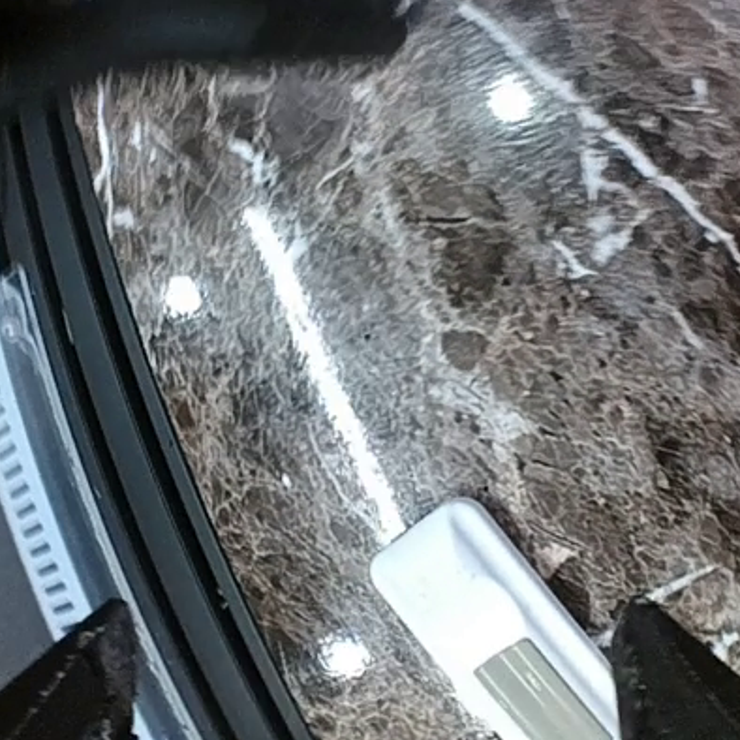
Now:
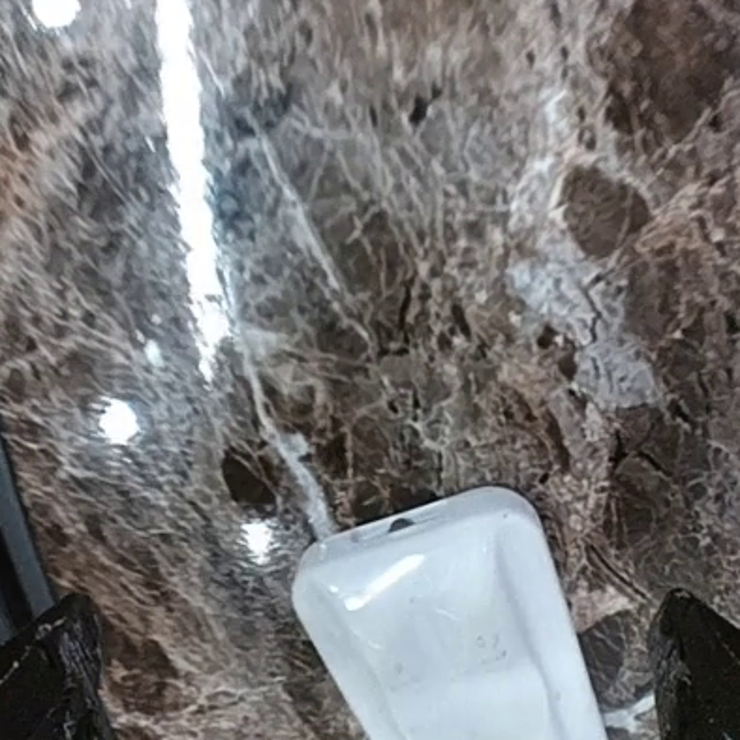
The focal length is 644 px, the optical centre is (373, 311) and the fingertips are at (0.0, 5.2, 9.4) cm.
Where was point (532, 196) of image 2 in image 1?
[428, 354]
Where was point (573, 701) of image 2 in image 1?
[544, 613]
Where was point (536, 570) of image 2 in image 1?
[479, 528]
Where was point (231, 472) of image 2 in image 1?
[335, 529]
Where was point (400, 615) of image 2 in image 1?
[416, 568]
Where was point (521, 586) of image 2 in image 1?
[472, 538]
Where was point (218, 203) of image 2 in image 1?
[297, 403]
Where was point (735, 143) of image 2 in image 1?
[521, 286]
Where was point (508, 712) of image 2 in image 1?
[492, 612]
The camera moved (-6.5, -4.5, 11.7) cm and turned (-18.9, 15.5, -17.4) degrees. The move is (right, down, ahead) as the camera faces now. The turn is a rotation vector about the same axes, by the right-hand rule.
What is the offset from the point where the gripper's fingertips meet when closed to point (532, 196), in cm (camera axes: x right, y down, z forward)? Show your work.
Match in image 1: (428, 354)
Lens distortion: small
With the camera's turn undone = (428, 354) rotated by (18.9, -15.5, 17.4) degrees = (270, 126)
Parallax in x = 270 - 532 = -262 px
Pixels from centre = 270 - 373 = -103 px
Depth = (focal length * move right - pixels from centre * move ahead) / parallax = (644 * (-6.5) - (-103) * 11.7) / (-262) = (-4186 - (-1205.1)) / (-262) = -2980.9 / (-262) = 11.4 cm
Right of the camera = (x - centre x) * depth / focal length = (532 - 373) * 11.4 / 644 = 2.8 cm
Down from the camera = (y - centre y) * depth / focal length = (196 - 311) * 11.4 / 644 = -2.0 cm
From the fingertips = (right, down, depth) - fingertips = (2.8, -2.0, 11.4) - (0.0, 5.2, 9.4) = (2.8, -7.2, 2.0) cm
Would the fingertips close on that exact spot? no
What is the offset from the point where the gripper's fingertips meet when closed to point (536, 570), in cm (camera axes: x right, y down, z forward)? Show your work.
Match in image 1: (479, 528)
Lens distortion: noticeable, but triangulation still works here
With the camera's turn undone = (479, 528) rotated by (18.9, -15.5, 17.4) degrees = (269, 304)
Parallax in x = 269 - 536 = -267 px
Pixels from centre = 269 - 373 = -104 px
Depth = (focal length * move right - pixels from centre * move ahead) / parallax = (644 * (-6.5) - (-104) * 11.7) / (-267) = (-4186 - (-1216.8)) / (-267) = -2969.2 / (-267) = 11.1 cm
Right of the camera: about 3.0 cm
Down from the camera: about 4.8 cm
From the fingertips = (right, down, depth) - fingertips = (3.0, 4.8, 11.1) - (0.0, 5.2, 9.4) = (3.0, -0.4, 1.7) cm
Would the fingertips close on that exact spot? no
